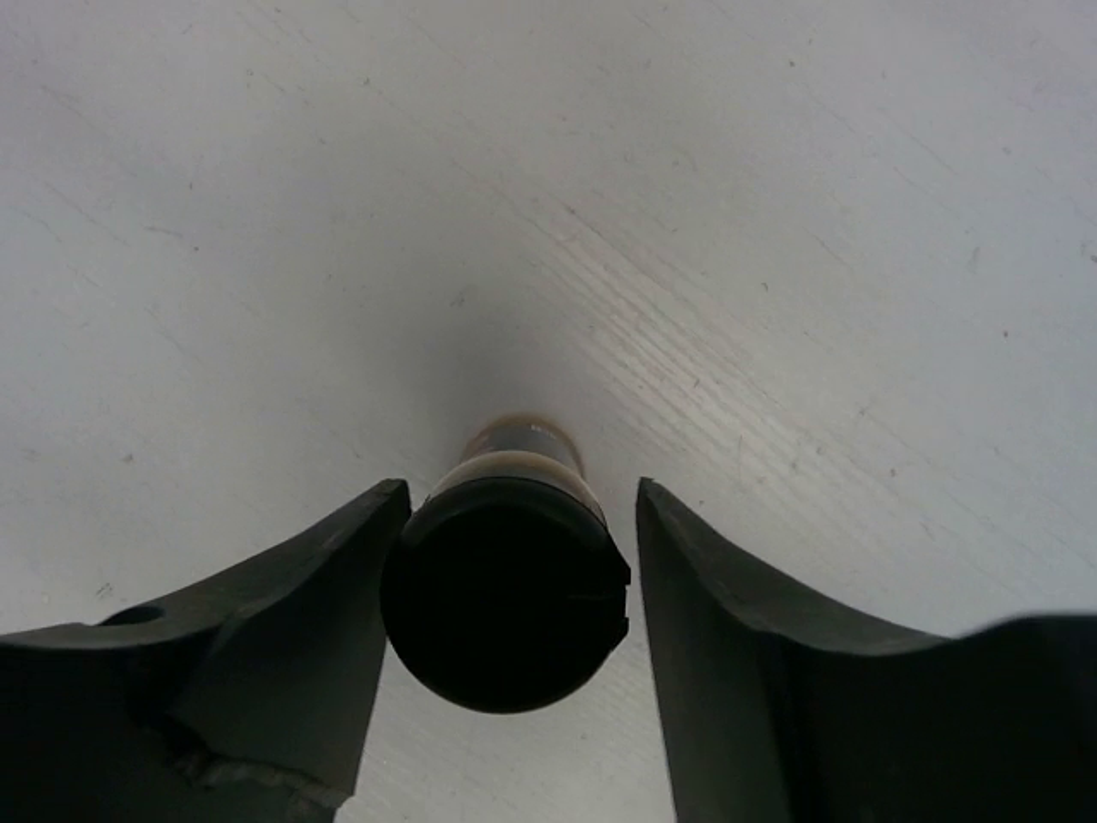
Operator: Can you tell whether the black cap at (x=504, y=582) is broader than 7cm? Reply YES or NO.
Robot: NO.
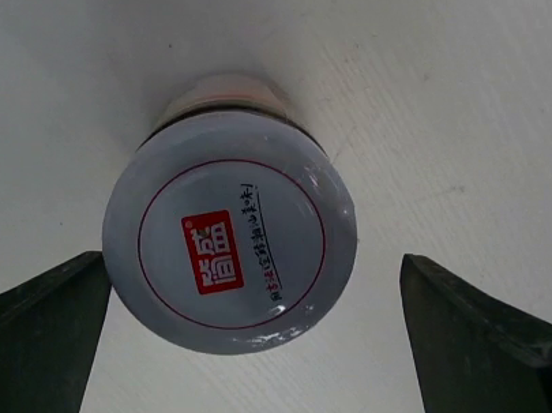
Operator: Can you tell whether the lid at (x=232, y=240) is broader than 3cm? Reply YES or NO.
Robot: YES.
